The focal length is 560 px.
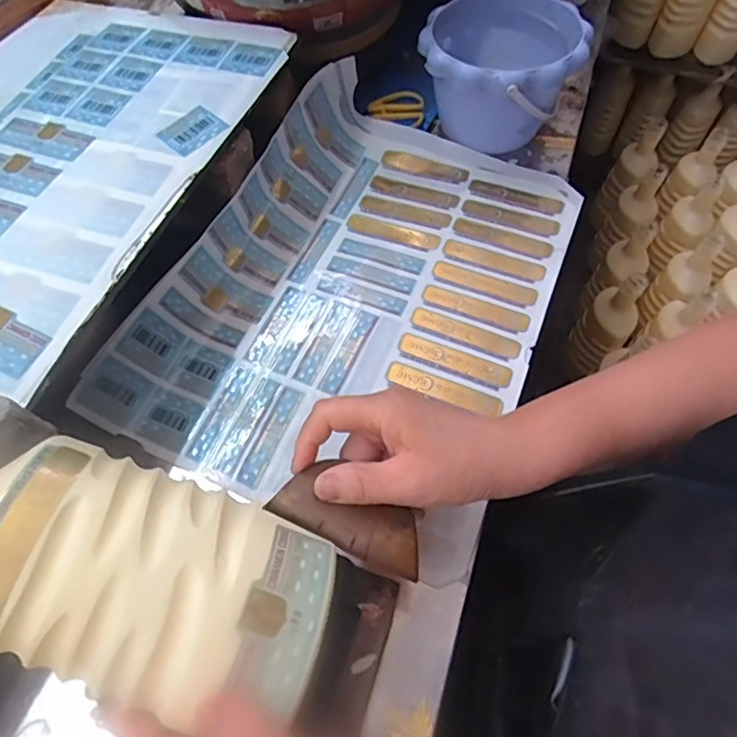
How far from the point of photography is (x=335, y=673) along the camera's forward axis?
33.9cm

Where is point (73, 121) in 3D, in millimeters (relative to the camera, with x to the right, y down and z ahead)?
(-253, -211, 446)

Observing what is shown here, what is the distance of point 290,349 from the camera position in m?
0.484

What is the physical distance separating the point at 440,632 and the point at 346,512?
0.119 meters

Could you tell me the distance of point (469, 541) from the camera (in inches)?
15.99

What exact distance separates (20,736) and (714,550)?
41.2cm

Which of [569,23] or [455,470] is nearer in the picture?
[455,470]

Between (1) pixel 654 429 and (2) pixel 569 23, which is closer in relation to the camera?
(1) pixel 654 429

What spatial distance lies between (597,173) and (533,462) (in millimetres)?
1221

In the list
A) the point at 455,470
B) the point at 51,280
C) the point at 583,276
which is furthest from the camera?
the point at 583,276

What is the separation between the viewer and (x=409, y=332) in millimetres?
483

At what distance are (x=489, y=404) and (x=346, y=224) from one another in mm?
231

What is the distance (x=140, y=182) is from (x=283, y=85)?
0.577 feet

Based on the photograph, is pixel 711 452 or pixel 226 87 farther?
pixel 226 87

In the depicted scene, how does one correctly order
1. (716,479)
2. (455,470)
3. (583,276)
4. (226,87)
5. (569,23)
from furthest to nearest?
1. (583,276)
2. (569,23)
3. (226,87)
4. (455,470)
5. (716,479)

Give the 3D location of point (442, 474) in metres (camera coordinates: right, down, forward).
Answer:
(0.040, 0.058, 0.320)

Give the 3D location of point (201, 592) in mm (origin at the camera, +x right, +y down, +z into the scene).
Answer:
(-79, 104, 271)

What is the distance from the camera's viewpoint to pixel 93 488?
0.281 m

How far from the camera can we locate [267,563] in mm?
289

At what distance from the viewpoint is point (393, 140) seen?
58.3cm

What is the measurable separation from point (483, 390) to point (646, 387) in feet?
0.425

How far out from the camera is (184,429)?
0.452 metres

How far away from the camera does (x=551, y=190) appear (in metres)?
0.560
